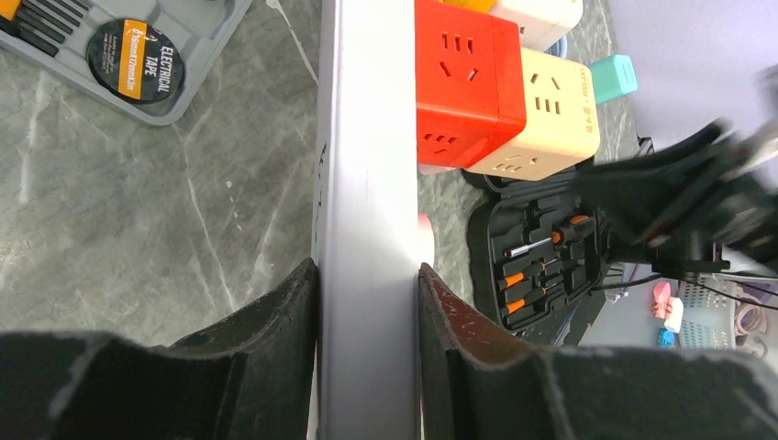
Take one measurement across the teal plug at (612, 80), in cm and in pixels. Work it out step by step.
Actual size: about 2.7 cm
Edge pixels: (606, 57), (617, 97)
Apparent size = sqrt((617 - 606)^2 + (97 - 57)^2) = 41 px
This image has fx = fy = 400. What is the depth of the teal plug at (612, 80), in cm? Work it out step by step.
Distance = focal length * actual size / apparent size = 400 * 2.7 / 41 = 26.3 cm
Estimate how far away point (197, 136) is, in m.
0.249
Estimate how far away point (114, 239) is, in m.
0.221
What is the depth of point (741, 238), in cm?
31.5
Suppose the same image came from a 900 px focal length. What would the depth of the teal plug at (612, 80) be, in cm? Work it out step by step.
Distance = focal length * actual size / apparent size = 900 * 2.7 / 41 = 59.3 cm
